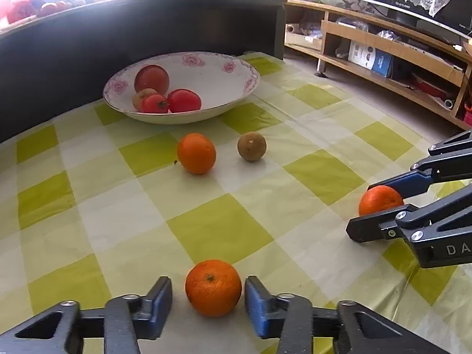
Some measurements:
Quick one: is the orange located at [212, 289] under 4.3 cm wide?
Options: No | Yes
Yes
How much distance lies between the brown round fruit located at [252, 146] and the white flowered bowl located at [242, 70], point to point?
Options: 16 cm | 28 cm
16 cm
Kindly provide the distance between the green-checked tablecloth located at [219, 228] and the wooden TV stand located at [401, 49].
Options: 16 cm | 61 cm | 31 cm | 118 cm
118 cm
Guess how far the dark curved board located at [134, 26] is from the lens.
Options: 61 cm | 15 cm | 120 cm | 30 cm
30 cm
